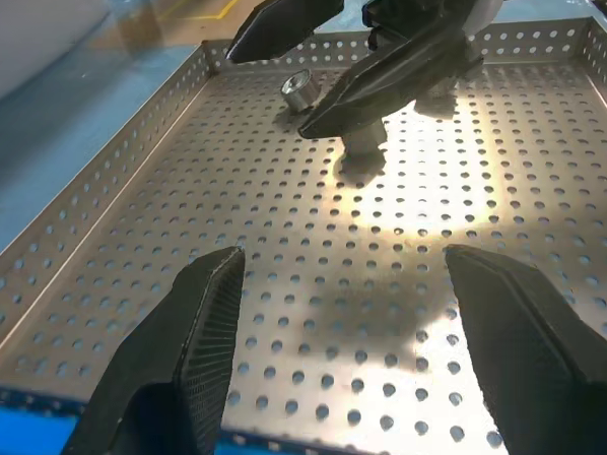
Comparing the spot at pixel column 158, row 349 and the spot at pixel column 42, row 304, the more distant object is the spot at pixel column 42, row 304.
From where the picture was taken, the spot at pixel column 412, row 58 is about 15.8 cm away.
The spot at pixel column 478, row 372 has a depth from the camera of 8.9 cm.
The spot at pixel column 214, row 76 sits 47.8 cm from the camera.
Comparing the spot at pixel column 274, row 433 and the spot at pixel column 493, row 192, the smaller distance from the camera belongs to the spot at pixel column 274, row 433.
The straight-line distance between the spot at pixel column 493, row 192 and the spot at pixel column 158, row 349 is 25.6 cm.
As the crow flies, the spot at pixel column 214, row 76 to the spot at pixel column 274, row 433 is 41.6 cm.
